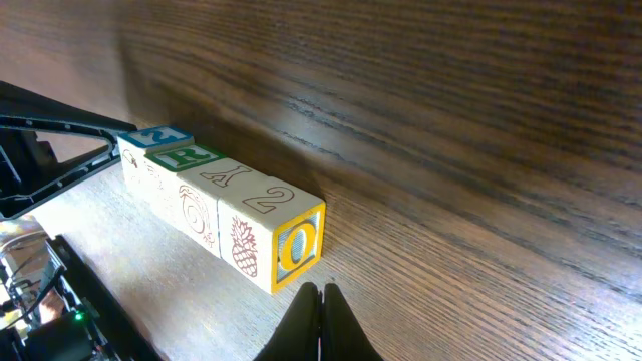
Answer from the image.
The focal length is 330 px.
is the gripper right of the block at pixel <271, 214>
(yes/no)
yes
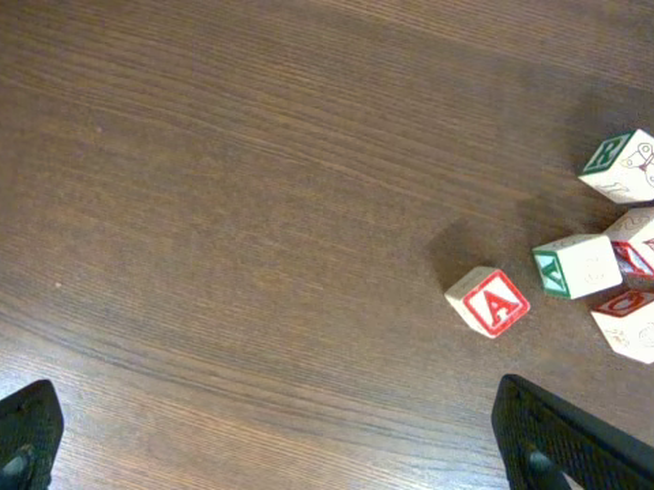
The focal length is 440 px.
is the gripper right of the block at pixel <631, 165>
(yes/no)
no
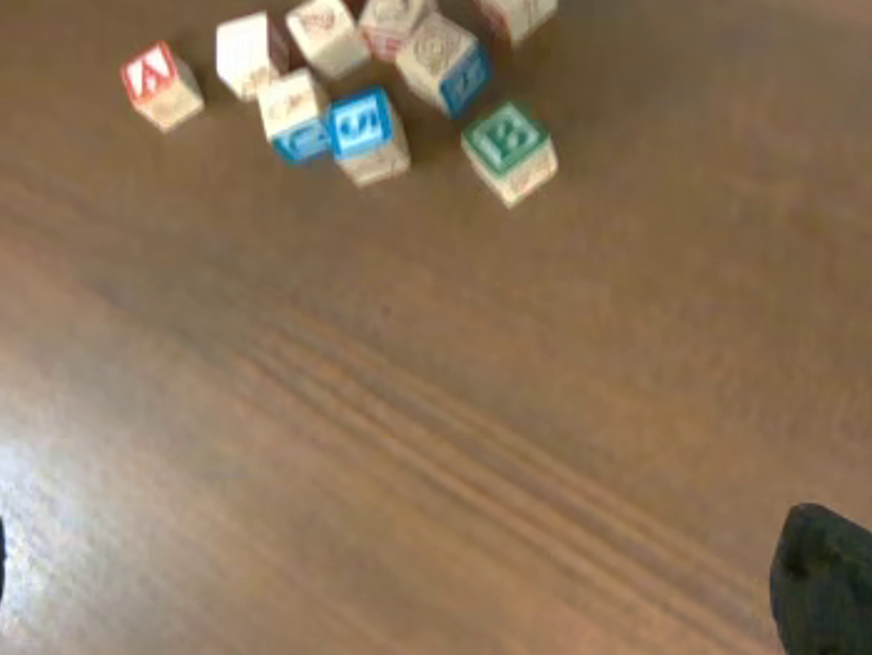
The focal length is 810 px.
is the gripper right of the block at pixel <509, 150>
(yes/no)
no
